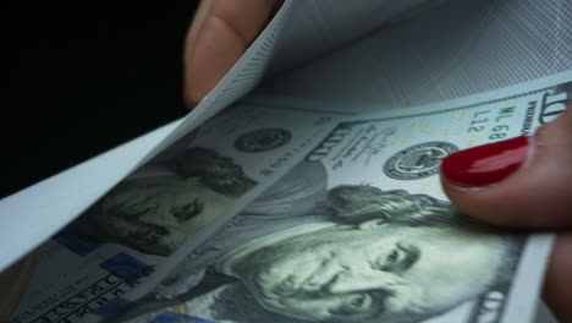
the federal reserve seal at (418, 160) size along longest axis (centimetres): 1.3
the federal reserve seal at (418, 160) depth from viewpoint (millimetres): 150
